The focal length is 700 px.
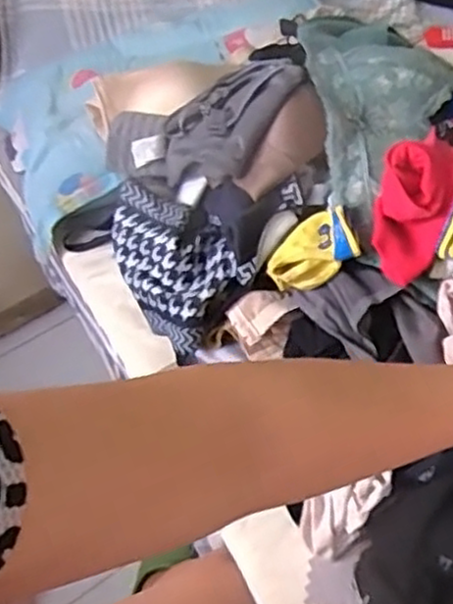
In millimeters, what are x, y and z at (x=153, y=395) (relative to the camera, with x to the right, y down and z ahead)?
(-32, 43, 353)

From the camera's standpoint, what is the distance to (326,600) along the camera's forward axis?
23.97 inches

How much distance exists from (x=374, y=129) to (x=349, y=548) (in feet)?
1.291

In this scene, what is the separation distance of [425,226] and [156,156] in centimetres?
33.4

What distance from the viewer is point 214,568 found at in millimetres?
666

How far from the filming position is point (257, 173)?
2.230 feet

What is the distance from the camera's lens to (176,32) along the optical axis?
987 mm

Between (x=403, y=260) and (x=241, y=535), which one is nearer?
(x=403, y=260)

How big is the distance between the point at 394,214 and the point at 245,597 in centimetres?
36.2

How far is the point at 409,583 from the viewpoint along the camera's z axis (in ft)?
1.799

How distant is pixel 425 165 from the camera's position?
0.604m

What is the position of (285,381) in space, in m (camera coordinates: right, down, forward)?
(0.033, 0.041, 0.379)

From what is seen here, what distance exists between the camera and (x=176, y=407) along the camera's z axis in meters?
0.349

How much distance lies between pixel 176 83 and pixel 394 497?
52.1 centimetres

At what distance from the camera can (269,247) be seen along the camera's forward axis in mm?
670

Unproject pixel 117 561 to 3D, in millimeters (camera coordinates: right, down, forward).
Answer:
(-46, 114, 341)

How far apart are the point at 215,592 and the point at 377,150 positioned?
42.5 centimetres

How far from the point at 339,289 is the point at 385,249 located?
0.181ft

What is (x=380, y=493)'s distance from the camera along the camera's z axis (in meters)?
0.593
